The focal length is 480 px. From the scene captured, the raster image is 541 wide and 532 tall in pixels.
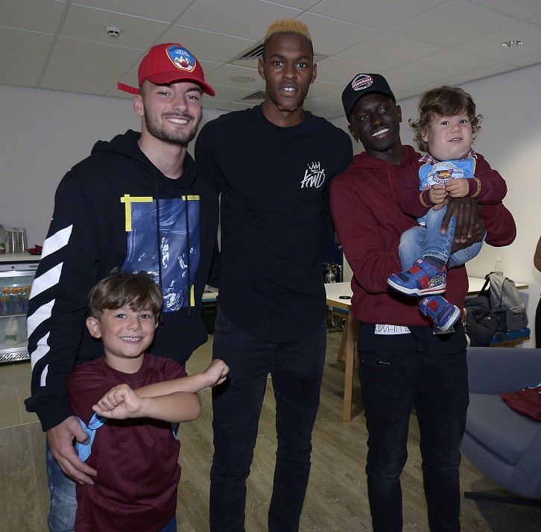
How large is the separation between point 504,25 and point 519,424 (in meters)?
3.00

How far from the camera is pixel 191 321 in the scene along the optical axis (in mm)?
1478

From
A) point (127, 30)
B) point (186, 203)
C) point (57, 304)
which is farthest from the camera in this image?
point (127, 30)

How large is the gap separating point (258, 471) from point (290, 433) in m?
1.09

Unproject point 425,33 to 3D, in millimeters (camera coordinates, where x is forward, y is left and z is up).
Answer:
(3785, -1224, 1835)

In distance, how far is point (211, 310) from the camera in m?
5.63

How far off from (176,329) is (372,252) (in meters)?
0.63

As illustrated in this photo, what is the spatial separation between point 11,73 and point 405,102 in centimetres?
441

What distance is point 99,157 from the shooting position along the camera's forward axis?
1.33 metres

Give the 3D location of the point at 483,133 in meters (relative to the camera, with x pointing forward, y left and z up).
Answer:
(5.02, -2.23, 1.38)

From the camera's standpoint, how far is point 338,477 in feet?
8.51

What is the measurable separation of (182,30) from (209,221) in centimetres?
278

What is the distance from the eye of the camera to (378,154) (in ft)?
5.18

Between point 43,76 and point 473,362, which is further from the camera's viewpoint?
point 43,76

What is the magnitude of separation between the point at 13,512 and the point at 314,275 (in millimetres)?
1886

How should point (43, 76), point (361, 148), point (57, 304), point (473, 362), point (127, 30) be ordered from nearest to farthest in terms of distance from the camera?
point (57, 304)
point (473, 362)
point (127, 30)
point (43, 76)
point (361, 148)

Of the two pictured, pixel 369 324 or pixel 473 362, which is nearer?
pixel 369 324

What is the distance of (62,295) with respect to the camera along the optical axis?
4.00 ft

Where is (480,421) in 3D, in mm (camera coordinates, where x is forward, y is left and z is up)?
(2170, -952, -703)

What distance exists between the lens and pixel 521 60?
172 inches

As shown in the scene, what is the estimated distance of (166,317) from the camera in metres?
1.41

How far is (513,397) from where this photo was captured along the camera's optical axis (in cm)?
233

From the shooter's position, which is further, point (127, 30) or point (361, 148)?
point (361, 148)
